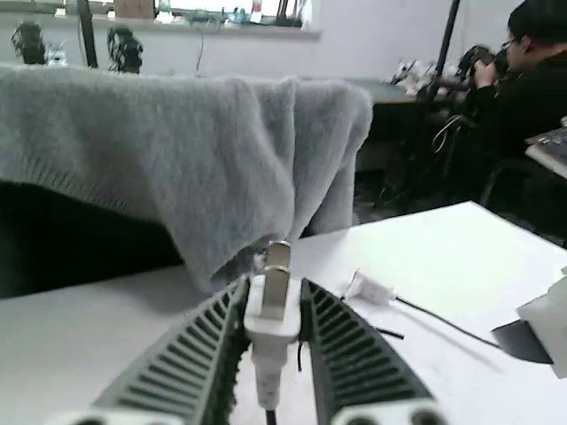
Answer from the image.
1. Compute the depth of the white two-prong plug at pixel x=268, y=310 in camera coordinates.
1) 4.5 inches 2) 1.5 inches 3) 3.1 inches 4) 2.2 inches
1)
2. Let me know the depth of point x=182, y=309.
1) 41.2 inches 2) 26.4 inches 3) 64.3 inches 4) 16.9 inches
4)
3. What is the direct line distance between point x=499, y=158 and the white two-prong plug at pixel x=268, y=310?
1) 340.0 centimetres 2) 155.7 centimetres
2)
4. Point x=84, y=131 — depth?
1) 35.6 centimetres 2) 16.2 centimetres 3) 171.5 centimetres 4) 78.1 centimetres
1)
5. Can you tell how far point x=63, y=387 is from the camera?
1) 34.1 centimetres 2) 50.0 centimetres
1)
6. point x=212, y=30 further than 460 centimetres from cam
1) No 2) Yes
1)
